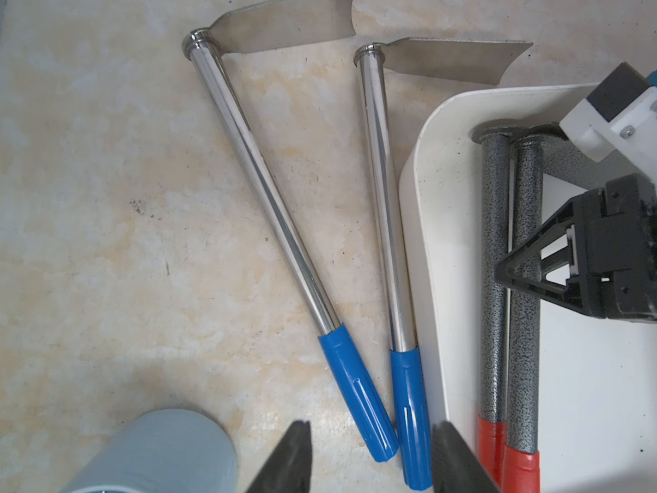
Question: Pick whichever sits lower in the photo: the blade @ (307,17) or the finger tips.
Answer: the finger tips

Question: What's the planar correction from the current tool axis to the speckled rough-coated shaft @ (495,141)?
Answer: 108 mm right and 48 mm up

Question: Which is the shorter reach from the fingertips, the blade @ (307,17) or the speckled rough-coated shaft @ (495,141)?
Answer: speckled rough-coated shaft

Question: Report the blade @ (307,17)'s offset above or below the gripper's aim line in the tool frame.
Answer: 129 mm up

